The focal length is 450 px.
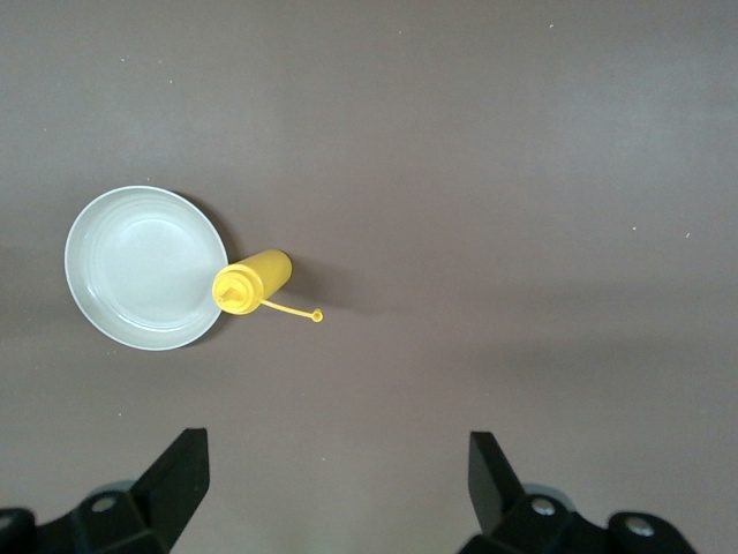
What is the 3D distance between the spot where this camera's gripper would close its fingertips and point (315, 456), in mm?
468

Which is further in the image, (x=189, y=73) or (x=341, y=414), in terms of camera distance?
(x=341, y=414)

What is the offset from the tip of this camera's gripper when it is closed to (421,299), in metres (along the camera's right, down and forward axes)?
(0.071, -0.035, 0.381)

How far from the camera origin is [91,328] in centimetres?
56.9

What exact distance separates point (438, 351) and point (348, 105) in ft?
1.023

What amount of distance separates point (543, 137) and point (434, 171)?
0.130m

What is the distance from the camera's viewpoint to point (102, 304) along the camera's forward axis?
0.550 meters

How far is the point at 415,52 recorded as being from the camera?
49.4 cm

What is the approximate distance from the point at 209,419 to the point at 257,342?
0.426 feet

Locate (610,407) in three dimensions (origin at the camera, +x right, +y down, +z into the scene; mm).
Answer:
(304, 165, 565)

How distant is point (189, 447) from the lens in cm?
13.5

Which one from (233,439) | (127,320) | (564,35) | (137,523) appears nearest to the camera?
(137,523)

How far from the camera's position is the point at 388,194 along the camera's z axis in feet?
1.718

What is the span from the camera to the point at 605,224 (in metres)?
0.523

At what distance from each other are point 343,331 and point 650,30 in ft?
1.589

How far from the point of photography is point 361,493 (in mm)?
601

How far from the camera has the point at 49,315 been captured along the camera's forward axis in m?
0.568

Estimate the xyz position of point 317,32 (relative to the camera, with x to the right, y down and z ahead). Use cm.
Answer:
(-6.0, -27.4, 49.3)

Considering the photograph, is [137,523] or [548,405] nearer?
[137,523]

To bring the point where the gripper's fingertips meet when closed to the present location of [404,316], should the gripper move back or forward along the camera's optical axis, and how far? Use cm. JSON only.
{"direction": "forward", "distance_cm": 38.6}

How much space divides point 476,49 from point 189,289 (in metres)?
0.437

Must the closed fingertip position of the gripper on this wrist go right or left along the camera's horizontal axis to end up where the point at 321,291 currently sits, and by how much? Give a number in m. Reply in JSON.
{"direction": "left", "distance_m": 0.051}

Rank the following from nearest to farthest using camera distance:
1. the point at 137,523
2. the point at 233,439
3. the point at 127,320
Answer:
the point at 137,523 → the point at 127,320 → the point at 233,439

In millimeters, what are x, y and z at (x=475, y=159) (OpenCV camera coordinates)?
(119, -137, 514)

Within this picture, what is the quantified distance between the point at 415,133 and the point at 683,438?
0.515m

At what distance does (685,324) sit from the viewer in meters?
0.541

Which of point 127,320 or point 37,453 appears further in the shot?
point 37,453
